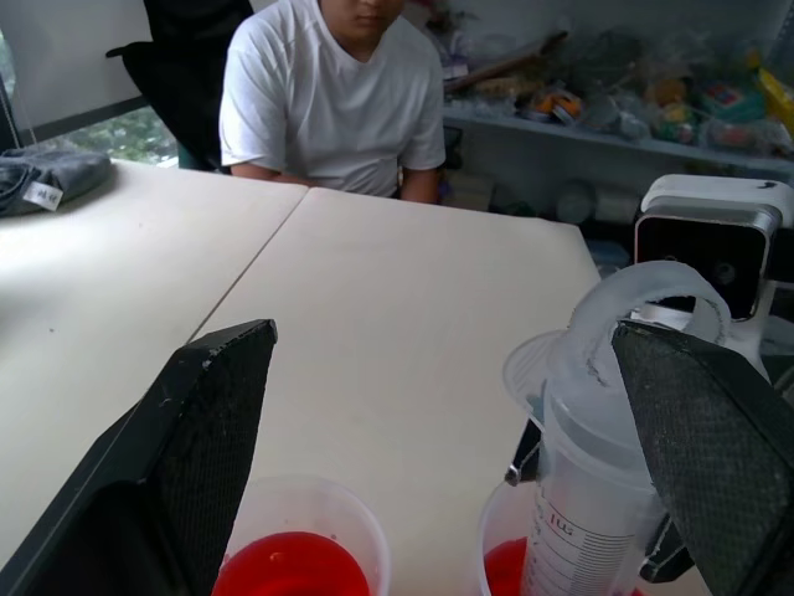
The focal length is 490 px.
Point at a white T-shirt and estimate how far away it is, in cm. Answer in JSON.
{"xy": [336, 101], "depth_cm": 94.0}
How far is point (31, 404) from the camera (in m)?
0.327
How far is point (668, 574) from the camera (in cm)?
15.6
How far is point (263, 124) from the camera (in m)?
0.912
